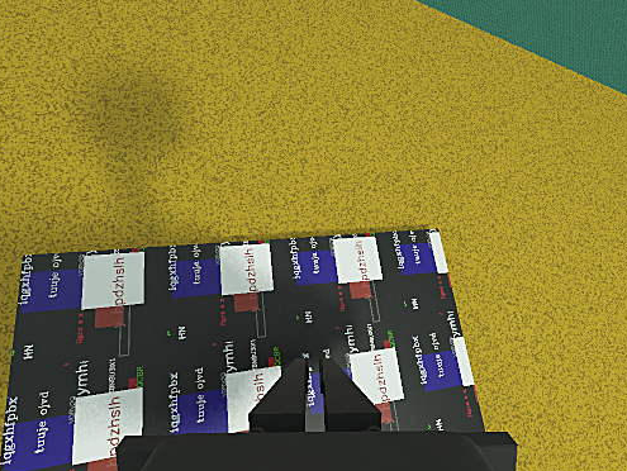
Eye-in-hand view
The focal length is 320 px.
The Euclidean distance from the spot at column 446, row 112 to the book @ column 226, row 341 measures 242 mm.
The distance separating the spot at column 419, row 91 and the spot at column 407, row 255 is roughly 145 mm.
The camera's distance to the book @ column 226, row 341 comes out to 170 mm.
